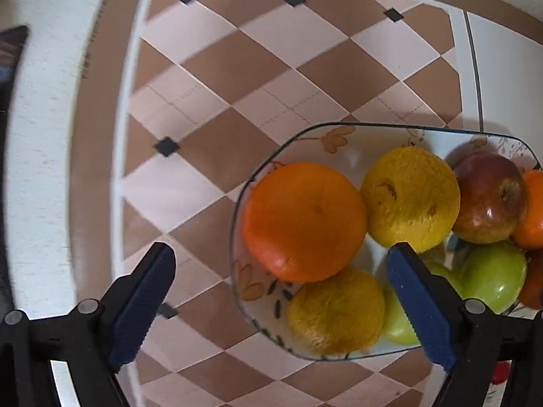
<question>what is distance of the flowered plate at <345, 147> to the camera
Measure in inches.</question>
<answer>7.0 in</answer>
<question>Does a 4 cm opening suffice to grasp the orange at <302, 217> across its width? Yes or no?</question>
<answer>no</answer>
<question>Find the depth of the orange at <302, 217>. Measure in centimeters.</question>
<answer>13.2 cm</answer>
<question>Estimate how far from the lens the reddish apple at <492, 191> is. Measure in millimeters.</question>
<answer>143 mm</answer>
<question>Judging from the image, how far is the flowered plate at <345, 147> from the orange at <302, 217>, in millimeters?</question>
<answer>65 mm</answer>
